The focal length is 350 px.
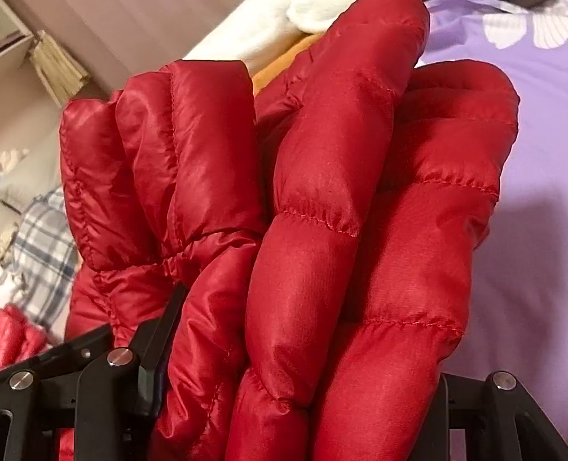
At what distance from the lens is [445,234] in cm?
6.8

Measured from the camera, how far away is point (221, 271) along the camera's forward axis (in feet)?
0.269

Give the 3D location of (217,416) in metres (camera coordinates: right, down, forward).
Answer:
(-0.015, 0.043, 0.070)

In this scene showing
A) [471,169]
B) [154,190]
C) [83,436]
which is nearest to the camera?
[83,436]

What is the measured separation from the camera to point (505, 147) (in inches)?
3.05

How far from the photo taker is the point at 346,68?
0.074 metres

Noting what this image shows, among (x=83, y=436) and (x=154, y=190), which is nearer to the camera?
(x=83, y=436)

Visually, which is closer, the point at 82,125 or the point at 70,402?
the point at 70,402

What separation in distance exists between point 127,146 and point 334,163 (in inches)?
2.81

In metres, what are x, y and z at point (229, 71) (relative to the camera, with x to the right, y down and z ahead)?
(-0.017, -0.051, 0.101)

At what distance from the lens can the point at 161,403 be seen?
0.234 ft

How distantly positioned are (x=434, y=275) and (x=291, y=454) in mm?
47

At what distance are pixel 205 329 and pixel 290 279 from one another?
25mm

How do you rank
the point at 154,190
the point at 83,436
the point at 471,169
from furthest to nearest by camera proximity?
the point at 154,190 > the point at 471,169 > the point at 83,436

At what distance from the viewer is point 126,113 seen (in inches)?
3.85

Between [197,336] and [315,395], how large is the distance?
3.0cm

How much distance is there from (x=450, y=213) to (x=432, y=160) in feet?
0.050

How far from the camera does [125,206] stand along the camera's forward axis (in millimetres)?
106

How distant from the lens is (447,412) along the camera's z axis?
64mm

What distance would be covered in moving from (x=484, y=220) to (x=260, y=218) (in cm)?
5.7

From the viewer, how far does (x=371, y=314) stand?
0.069 metres

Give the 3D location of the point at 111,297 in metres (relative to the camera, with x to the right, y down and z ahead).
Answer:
(-0.062, 0.026, 0.113)
